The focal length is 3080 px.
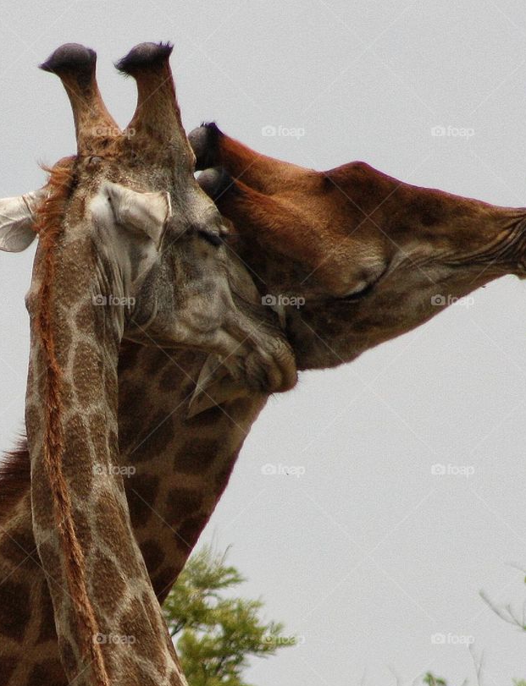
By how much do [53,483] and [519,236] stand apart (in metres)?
2.66

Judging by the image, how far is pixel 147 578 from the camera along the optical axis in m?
7.11

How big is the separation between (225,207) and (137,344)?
0.50 metres

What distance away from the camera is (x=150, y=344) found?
8627 mm

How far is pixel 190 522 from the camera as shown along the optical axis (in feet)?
29.9

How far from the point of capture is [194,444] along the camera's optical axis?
914cm

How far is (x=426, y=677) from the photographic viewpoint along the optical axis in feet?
78.9

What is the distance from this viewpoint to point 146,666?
6.76 meters

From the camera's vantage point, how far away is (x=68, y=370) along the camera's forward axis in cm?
725

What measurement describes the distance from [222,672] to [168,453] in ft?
26.0

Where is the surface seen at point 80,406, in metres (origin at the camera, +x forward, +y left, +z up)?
(7.18, 0.43, -0.15)

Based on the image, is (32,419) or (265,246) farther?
(265,246)

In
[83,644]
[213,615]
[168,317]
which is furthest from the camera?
[213,615]

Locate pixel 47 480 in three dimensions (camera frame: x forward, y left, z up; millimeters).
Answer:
(7109, 499, -319)

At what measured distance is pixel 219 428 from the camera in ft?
30.3

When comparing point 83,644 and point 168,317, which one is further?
point 168,317

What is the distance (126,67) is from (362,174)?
4.49ft

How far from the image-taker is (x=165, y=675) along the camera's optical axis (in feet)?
22.4

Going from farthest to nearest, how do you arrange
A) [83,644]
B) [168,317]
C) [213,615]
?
1. [213,615]
2. [168,317]
3. [83,644]

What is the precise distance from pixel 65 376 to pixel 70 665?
77 centimetres

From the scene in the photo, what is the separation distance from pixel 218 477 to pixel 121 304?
5.08 feet

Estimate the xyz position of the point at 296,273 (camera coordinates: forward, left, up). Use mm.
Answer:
(9092, -97, 205)
